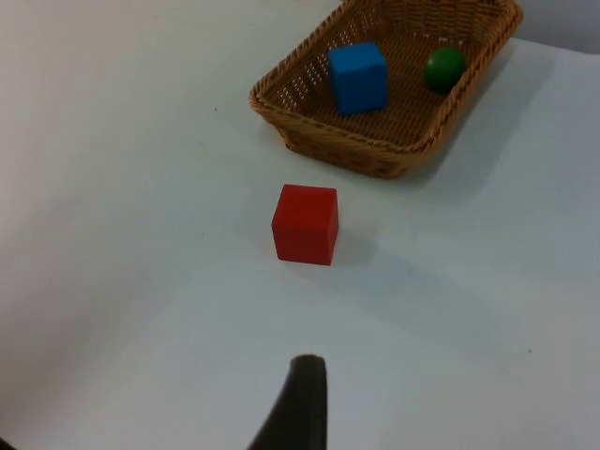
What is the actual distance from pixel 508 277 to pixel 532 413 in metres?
0.118

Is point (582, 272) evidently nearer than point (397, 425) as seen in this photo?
No

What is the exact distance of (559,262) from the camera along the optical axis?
0.484 meters

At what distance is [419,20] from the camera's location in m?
0.699

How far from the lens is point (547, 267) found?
482mm

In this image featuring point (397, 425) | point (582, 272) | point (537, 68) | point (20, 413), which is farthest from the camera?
point (537, 68)

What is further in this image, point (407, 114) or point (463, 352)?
point (407, 114)

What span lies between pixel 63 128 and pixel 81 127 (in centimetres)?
2.1

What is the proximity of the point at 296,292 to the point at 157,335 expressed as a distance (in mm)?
119

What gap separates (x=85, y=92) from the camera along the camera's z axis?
2.311 ft

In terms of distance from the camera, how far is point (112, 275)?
51.4 centimetres

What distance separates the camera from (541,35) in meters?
0.721

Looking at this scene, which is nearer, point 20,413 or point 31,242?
point 20,413

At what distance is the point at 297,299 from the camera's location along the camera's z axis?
481 millimetres

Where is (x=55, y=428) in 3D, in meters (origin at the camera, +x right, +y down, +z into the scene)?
(-0.178, 0.138, 0.423)

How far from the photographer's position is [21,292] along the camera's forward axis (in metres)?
0.508

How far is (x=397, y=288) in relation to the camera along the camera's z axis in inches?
18.90

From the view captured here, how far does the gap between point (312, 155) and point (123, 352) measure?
26.8cm

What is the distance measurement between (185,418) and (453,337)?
0.212 m

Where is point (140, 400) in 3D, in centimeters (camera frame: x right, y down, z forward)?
(-11.9, 12.0, 43.2)

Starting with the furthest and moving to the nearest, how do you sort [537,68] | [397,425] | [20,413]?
[537,68] > [20,413] > [397,425]

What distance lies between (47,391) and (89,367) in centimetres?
3.4

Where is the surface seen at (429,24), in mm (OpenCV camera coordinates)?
(158, -262, 696)
